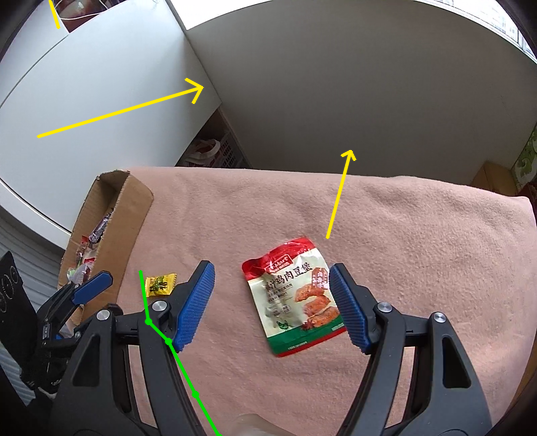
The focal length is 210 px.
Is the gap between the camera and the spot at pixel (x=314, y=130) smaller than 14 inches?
Nope
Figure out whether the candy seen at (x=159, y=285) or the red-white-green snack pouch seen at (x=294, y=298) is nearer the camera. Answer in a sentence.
The red-white-green snack pouch is closest.
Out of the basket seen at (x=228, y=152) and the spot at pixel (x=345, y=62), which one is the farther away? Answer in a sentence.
The basket seen at (x=228, y=152) sits farther back.
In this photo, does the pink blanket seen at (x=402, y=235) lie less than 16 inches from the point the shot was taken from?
Yep
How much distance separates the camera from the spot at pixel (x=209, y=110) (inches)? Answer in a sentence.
It's 24.8 inches away.
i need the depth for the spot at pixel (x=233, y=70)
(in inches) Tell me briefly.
Roughly 20.5 inches.
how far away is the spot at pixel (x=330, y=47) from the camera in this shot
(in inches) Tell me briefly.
About 14.6 inches from the camera.
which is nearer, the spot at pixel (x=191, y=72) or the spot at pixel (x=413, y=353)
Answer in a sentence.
The spot at pixel (x=413, y=353) is closer to the camera.
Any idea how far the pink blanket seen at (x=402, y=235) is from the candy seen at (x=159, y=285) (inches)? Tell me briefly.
Best guess: 10.6 inches.
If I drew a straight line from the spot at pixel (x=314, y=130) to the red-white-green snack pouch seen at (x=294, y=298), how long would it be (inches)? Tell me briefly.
Just about 24.0 inches.
